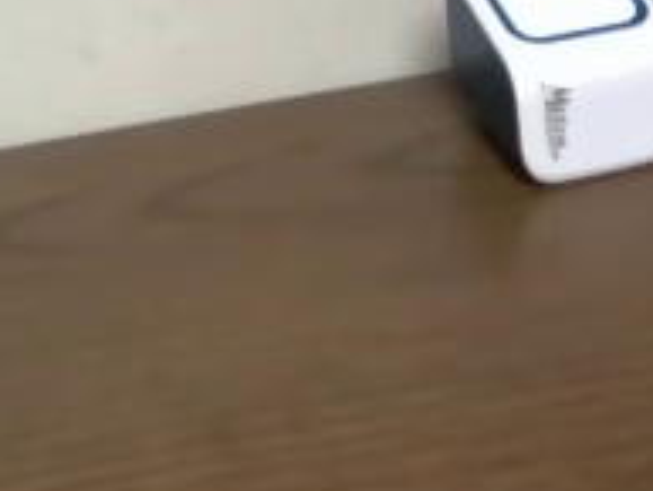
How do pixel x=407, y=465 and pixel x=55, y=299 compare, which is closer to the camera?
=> pixel x=407, y=465
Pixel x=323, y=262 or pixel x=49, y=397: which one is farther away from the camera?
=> pixel x=323, y=262
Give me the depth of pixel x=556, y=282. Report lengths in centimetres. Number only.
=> 44.3
